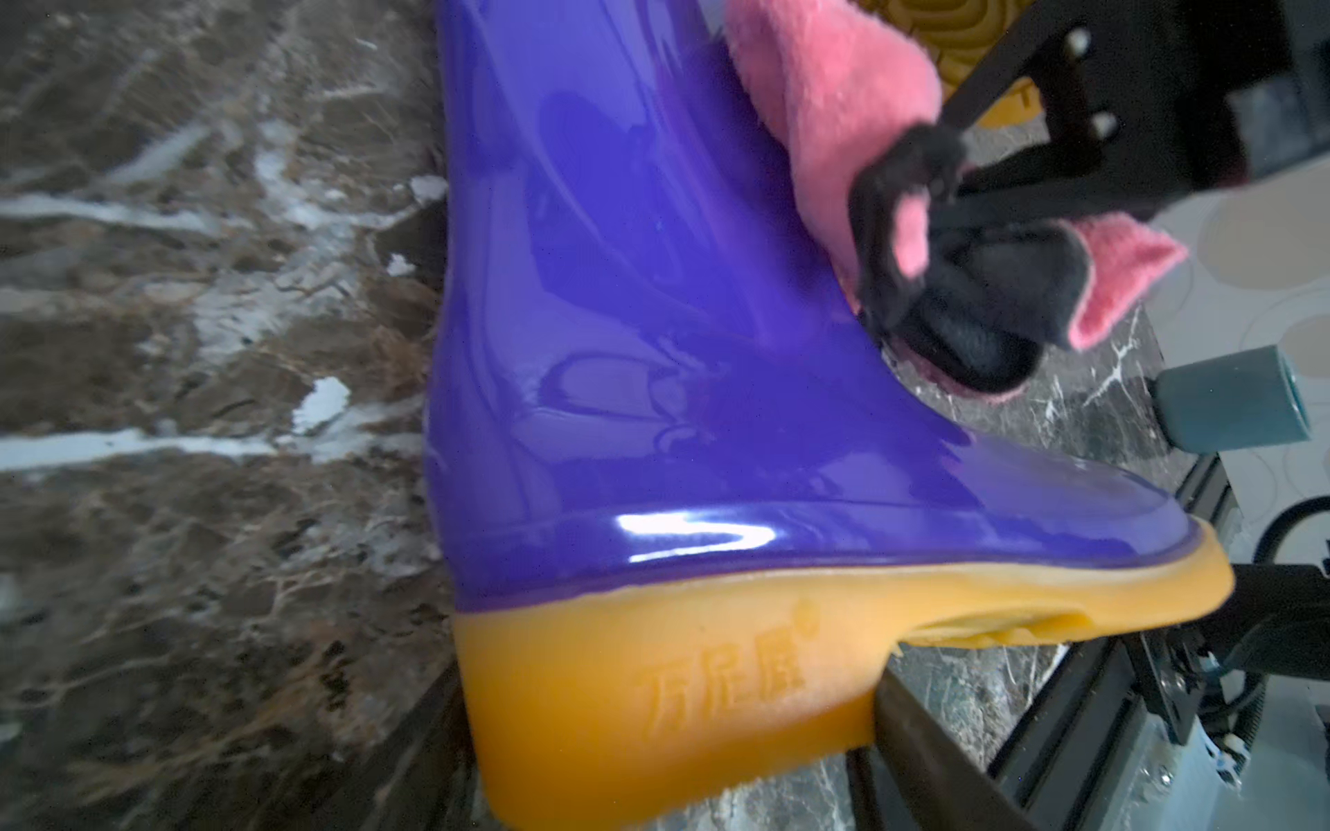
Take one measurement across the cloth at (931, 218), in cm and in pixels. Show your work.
Actual size ≈ 13.2 cm
Edge pixels: (738, 72), (1096, 343)
Size in the image = √((1096 - 738)² + (343 - 72)²) = 449 px
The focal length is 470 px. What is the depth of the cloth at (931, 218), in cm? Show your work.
Depth = focal length × actual size / size in the image = 470 × 13.2 / 449 = 13.8 cm
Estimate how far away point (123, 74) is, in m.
0.094
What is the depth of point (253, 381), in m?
0.094
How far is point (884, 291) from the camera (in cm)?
12.7
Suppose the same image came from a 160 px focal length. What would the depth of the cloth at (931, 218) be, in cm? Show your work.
Depth = focal length × actual size / size in the image = 160 × 13.2 / 449 = 4.7 cm
